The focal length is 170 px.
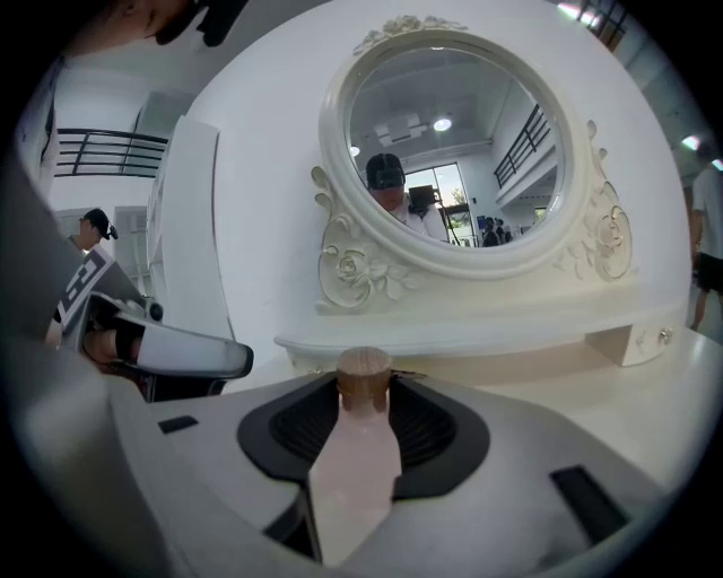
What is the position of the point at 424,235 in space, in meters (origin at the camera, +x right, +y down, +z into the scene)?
(0.100, -0.083, 0.261)

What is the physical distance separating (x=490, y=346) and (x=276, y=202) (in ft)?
1.950

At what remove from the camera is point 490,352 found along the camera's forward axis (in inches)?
6.46

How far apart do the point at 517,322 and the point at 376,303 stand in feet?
0.763

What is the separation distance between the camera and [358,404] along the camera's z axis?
3.74 inches

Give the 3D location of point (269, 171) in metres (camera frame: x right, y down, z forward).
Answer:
(-0.299, -0.371, 0.447)

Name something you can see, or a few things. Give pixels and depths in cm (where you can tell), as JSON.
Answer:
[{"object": "round wooden cap", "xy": [364, 376], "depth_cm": 8.9}, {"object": "ornate white oval mirror", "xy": [452, 148]}]

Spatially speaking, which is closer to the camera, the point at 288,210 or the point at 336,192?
the point at 336,192

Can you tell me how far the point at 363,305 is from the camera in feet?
1.090

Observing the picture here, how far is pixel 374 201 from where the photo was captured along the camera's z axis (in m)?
0.281

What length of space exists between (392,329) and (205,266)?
2.826 ft

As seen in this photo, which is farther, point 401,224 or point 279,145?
point 279,145

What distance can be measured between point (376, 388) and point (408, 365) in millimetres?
117

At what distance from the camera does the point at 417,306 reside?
0.294 meters

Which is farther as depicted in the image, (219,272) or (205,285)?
(219,272)

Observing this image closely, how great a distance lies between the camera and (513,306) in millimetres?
224

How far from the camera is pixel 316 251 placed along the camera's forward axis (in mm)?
418

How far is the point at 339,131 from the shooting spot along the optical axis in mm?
287
